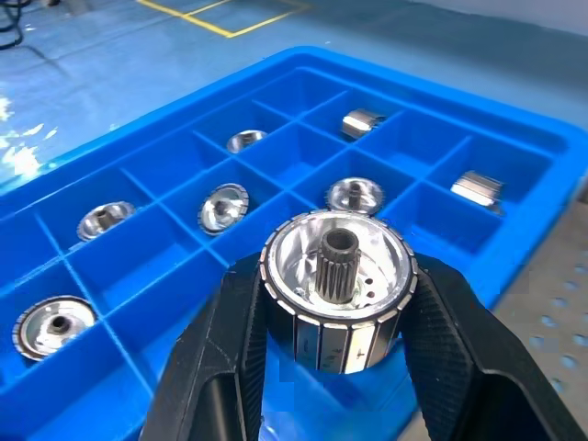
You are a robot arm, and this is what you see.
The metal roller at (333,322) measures 1.2 in across.
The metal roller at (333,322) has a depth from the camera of 2.8 in.
